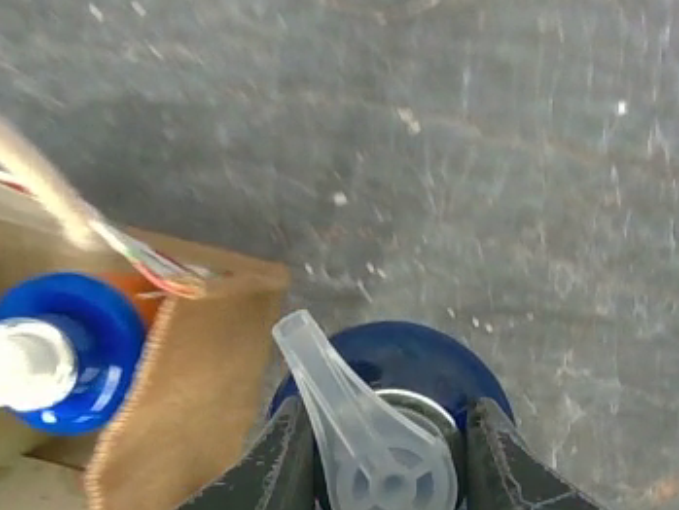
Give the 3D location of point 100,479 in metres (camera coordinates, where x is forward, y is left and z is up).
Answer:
(0.238, 0.075, -0.070)

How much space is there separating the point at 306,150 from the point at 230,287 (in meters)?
0.131

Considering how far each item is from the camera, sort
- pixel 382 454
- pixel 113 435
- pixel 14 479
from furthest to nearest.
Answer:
pixel 14 479, pixel 113 435, pixel 382 454

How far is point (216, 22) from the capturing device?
0.399 m

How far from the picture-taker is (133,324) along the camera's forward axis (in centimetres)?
25.9

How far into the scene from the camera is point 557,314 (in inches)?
15.16

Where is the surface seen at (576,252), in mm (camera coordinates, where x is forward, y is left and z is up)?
(386, -123, 2)

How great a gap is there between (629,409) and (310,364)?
0.971ft

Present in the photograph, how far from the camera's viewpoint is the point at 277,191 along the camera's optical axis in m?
0.395

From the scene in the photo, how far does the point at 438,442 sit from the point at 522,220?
0.890ft

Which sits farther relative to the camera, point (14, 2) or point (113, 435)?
point (14, 2)

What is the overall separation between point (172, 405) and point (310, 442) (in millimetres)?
157

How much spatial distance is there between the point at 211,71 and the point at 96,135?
6.6 centimetres

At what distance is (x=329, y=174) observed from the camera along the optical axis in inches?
15.50

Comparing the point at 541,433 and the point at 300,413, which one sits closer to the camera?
the point at 300,413

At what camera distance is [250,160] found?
396mm

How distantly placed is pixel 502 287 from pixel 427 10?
144mm

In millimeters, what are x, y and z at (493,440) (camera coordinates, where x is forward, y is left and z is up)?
(114, -24, -29)

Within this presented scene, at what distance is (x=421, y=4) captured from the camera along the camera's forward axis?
15.52 inches

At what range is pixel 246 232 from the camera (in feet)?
1.295

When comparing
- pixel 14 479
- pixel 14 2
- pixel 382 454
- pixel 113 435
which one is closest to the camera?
pixel 382 454

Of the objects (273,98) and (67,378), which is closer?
(67,378)

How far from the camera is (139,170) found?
0.399m
